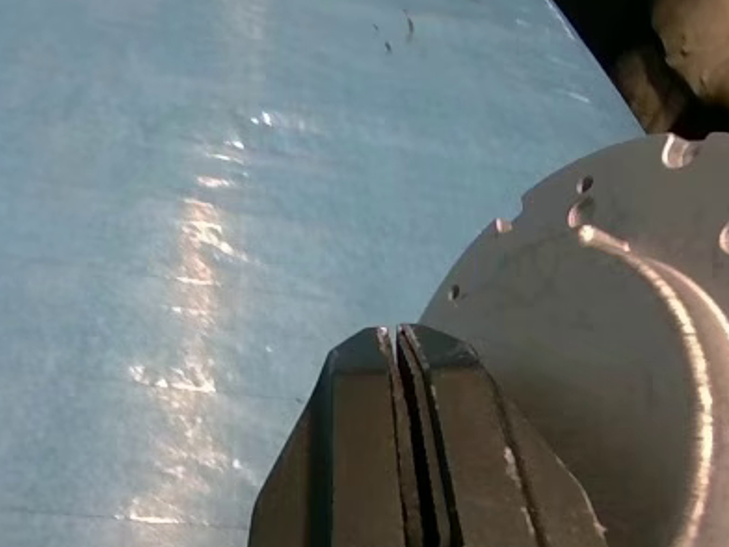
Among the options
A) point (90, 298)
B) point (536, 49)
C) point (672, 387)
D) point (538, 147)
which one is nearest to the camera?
point (672, 387)

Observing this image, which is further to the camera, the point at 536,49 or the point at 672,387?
the point at 536,49

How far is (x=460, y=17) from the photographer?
391mm

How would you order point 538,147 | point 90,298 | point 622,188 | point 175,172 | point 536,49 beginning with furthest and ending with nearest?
point 536,49
point 538,147
point 175,172
point 90,298
point 622,188

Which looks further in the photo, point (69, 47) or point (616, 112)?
point (616, 112)

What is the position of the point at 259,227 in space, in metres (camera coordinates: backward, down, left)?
(-0.229, -0.014, 0.033)

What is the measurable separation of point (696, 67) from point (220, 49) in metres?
0.818

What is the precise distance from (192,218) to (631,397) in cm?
16.2

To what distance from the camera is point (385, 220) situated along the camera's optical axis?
0.248m

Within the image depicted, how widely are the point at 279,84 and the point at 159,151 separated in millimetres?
70

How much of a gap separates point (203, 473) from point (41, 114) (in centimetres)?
14.2

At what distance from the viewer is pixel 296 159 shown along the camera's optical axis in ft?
0.851

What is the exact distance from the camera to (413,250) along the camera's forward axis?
241 millimetres

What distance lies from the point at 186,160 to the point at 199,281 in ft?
0.180

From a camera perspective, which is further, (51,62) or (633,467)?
(51,62)

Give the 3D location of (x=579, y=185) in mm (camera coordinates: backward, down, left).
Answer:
(-114, -14, -33)

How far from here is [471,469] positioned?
0.070 m

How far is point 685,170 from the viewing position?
0.325 feet

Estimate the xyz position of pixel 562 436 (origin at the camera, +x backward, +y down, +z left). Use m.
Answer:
(-0.093, 0.020, -0.025)

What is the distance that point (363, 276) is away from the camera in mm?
226

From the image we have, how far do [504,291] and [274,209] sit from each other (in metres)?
0.136

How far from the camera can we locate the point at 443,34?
36.8 cm

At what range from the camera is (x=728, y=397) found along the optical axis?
81 millimetres
